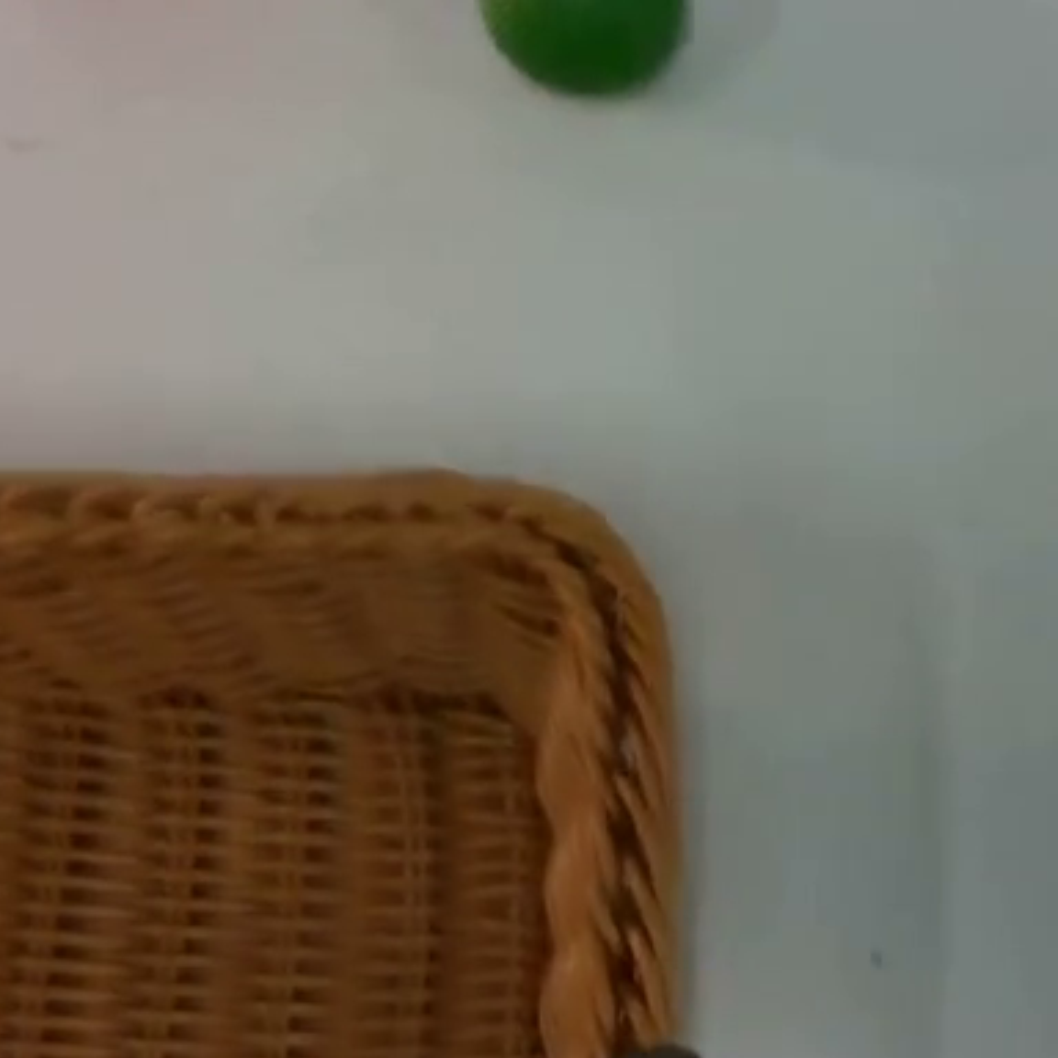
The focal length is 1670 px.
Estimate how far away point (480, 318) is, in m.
0.381
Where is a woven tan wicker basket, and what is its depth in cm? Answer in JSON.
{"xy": [290, 772], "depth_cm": 35.0}
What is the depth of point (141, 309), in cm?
38.4
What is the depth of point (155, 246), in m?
0.387
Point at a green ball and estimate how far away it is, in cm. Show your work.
Position in the image: (596, 48)
Endpoints: (497, 46), (681, 46)
Size in pixels = 681 − 497 = 184 px
True size ≈ 4.1 cm
Depth = focal length × true size / size in pixels = 1670 × 4.1 / 184 = 37.2 cm
